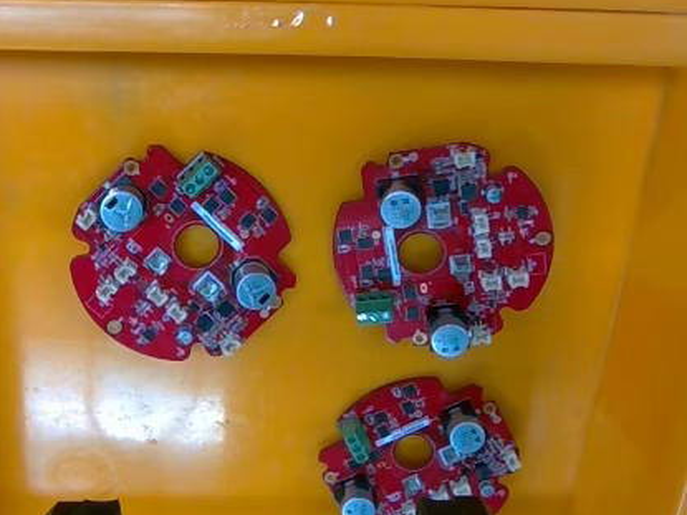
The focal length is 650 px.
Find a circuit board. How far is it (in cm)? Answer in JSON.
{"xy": [131, 274], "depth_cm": 27.3}
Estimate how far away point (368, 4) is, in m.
0.188
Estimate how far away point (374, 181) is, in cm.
26.7
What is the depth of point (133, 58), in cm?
25.5
